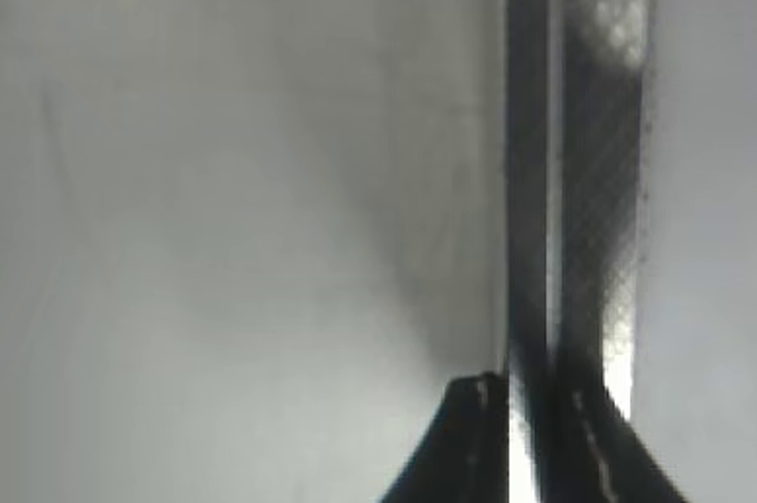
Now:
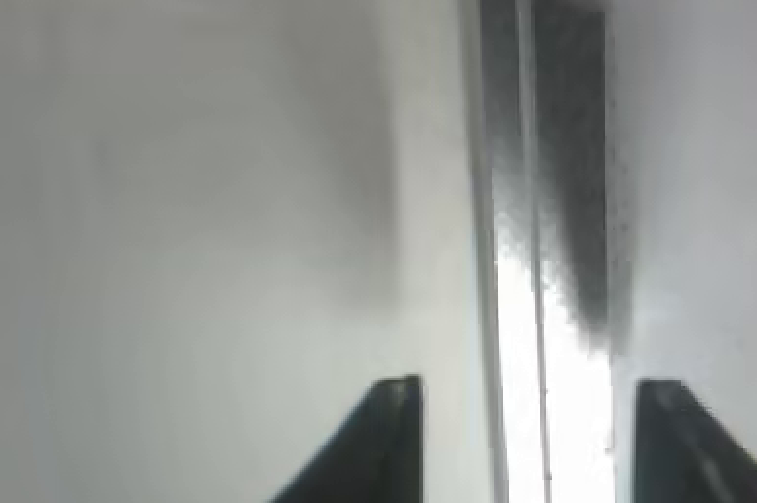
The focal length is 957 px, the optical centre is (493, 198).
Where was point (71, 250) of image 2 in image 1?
[1, 231]
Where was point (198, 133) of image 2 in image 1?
[150, 95]
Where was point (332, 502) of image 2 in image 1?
on the gripper
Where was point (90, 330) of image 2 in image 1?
[25, 324]
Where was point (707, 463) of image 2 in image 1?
on the gripper
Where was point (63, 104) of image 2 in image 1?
out of view
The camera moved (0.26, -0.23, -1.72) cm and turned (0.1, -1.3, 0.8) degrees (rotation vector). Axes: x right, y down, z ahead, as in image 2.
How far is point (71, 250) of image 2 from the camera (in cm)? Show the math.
Same point in image 1: (1, 231)
Lens distortion: small
Without the rotation = (1, 231) rotated by (-0.1, 1.3, -0.8) degrees = (29, 239)
Parallax in x = 29 - 71 = -42 px
Pixels from centre = 29 - 493 = -464 px
Depth = (focal length · move right - pixels from centre · move ahead) / parallax = (957 · 0.26 - (-464) · (-1.72)) / (-42) = (248.82 - 798.08) / (-42) = -549.26 / (-42) = 13.1 cm
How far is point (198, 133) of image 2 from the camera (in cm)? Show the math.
Same point in image 1: (150, 95)
Lens distortion: small
Without the rotation = (150, 95) rotated by (-0.1, 1.3, -0.8) degrees = (173, 102)
Parallax in y = 102 - 133 = -31 px
Pixels from centre = 102 - 198 = -96 px
Depth = (focal length · move down - pixels from centre · move ahead) / parallax = (957 · (-0.23) - (-96) · (-1.72)) / (-31) = (-220.11 - 165.12) / (-31) = -385.23 / (-31) = 12.4 cm
